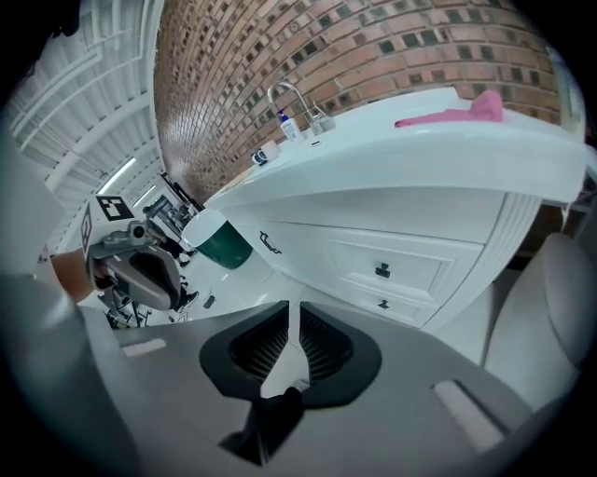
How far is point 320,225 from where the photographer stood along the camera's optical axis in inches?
12.09

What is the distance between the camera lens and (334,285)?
548 millimetres

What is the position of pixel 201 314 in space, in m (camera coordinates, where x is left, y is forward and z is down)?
(1.123, 1.323, 0.906)

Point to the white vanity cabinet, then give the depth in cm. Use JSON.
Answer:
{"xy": [308, 244], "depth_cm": 40.8}

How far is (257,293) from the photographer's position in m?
1.160

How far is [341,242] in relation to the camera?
0.996 ft

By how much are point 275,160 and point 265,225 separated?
1.538ft

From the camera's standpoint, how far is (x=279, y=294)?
105.2cm

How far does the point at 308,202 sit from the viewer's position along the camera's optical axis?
268mm

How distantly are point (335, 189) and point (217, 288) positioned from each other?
5.907ft

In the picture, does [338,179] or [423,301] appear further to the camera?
[423,301]

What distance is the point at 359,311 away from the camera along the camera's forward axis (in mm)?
693

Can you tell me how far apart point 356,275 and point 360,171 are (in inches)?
12.54

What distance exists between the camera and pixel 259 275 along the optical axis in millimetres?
1318

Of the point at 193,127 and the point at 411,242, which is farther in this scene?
the point at 193,127

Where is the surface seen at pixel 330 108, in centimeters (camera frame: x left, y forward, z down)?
(-15.1, 50.7, -59.0)

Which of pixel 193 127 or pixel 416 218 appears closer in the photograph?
pixel 416 218

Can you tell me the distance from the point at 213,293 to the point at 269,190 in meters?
1.744
